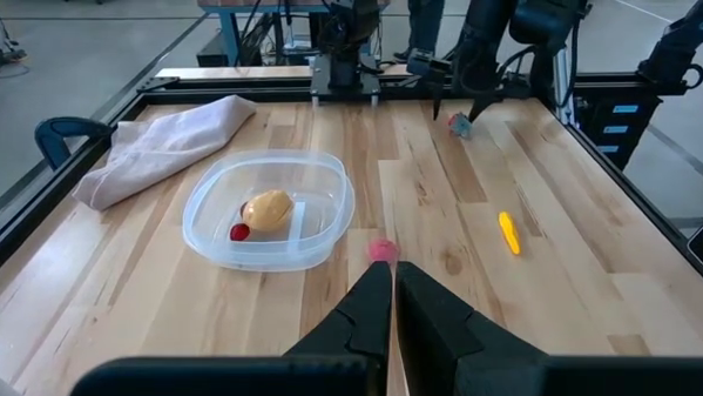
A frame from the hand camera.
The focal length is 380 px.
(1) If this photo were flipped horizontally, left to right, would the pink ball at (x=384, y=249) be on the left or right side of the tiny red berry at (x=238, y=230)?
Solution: Left.
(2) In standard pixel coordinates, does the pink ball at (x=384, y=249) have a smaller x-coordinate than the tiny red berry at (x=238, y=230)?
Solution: No.
